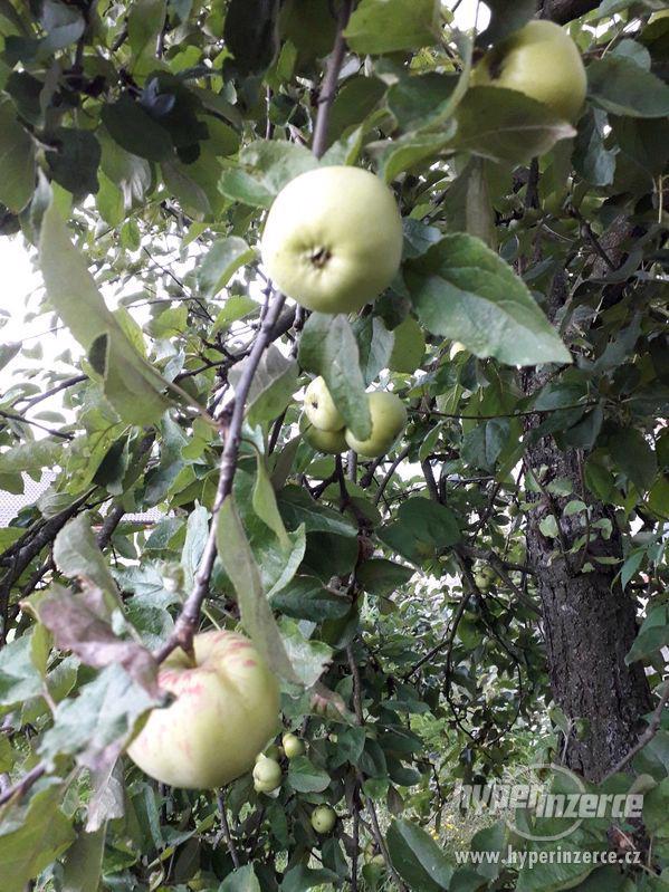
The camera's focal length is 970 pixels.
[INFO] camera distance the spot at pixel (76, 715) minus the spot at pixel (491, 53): -87 millimeters
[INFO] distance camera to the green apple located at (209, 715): 389 millimeters
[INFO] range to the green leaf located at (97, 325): 417 millimeters
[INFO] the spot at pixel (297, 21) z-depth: 526 millimeters
